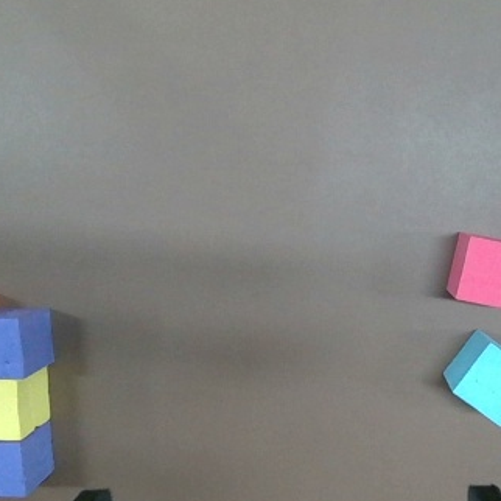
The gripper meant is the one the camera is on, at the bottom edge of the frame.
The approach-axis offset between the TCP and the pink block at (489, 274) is 0.382 m.
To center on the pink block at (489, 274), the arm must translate right.
